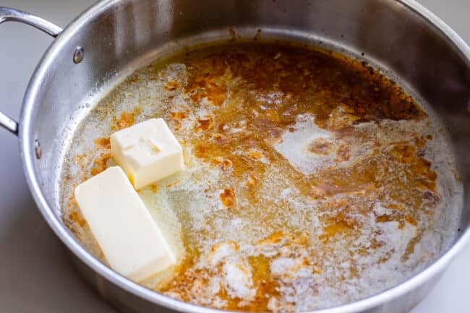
the butter pat @ column 123, row 225 grasp width: 3.8 cm.
the butter pat @ column 123, row 225 span: 7.4 cm.
range to the butter pat @ column 123, row 225: 58.1 cm.
